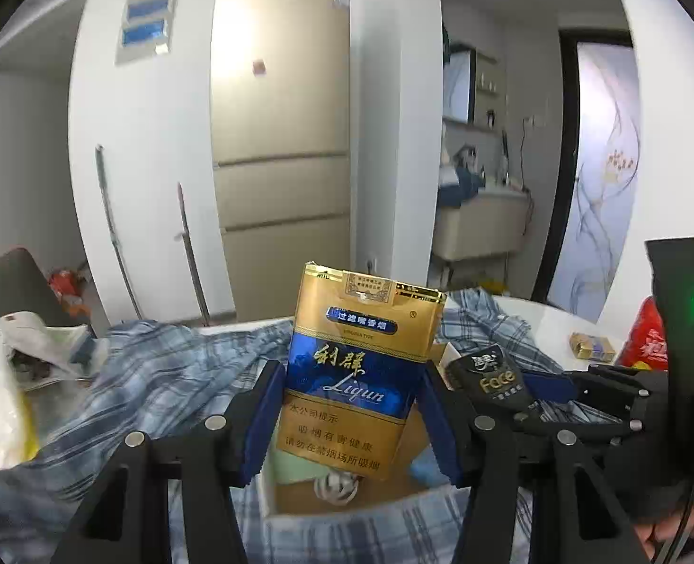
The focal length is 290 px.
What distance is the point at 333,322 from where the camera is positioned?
0.115 metres

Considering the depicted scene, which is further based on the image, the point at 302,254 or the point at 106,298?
the point at 106,298

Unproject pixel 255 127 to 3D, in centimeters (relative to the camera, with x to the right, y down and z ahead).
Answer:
(-32.6, -55.3, 89.7)

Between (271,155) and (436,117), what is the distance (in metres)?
0.801

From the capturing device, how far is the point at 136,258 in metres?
1.340

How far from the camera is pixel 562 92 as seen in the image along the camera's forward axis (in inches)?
48.60

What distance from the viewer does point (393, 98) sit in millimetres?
1138

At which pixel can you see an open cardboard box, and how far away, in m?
[350, 499], 0.203 m

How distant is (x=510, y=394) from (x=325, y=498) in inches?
7.11

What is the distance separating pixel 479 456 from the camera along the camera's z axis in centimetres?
6.4

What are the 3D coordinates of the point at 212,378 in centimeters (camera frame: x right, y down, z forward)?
(-16.9, 11.9, 32.3)

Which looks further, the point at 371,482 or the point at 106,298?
the point at 106,298

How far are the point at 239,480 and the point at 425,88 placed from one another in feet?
4.786

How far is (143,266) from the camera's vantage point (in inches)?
54.19

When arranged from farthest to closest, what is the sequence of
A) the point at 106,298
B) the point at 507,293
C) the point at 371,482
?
the point at 507,293 > the point at 106,298 > the point at 371,482

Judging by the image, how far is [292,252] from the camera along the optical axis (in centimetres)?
115.8

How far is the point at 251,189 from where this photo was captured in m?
0.993

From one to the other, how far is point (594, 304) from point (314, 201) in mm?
1864

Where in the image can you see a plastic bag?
(0, 398)
